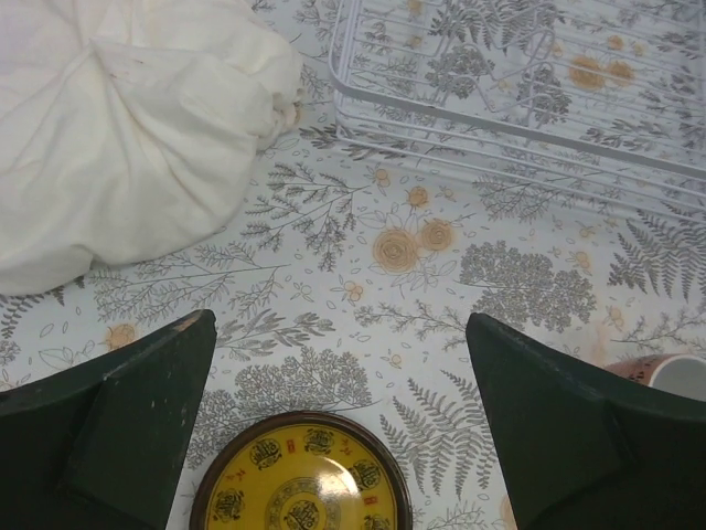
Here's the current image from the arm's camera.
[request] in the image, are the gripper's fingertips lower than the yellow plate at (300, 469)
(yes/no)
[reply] No.
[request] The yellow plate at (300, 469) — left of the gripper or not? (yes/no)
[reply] yes
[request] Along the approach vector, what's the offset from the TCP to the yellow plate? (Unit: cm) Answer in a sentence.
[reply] In the gripper's forward direction, the gap from the tips to the yellow plate measures 0.9 cm.
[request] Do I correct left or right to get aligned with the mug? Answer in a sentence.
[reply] To bring the tool in line with the mug, nudge it right.
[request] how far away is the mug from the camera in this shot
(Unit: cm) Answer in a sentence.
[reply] The mug is at a depth of 31.1 cm.
